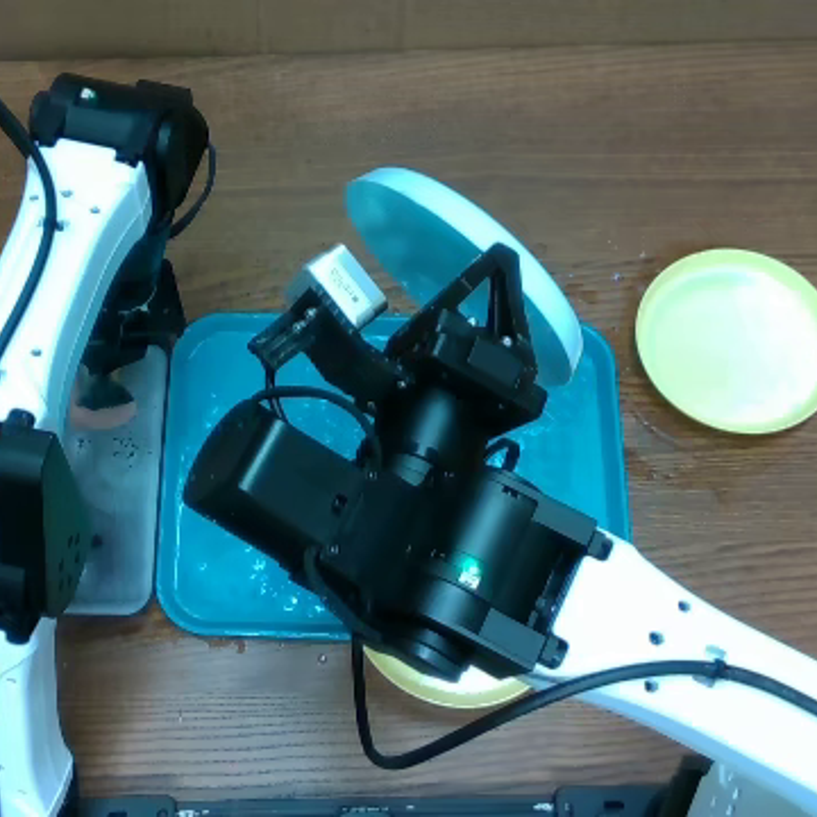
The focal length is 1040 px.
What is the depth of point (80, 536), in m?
0.561
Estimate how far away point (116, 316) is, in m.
0.716
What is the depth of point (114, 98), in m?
0.592
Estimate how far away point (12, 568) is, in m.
0.514
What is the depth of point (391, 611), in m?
0.429
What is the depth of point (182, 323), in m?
0.748
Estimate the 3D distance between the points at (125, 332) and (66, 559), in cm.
22.9
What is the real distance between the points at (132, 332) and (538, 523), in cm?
39.7
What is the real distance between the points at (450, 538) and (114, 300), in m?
0.365
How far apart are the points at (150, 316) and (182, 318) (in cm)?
2.3
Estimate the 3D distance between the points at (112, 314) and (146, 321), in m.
0.033
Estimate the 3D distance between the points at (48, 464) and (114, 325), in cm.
25.5
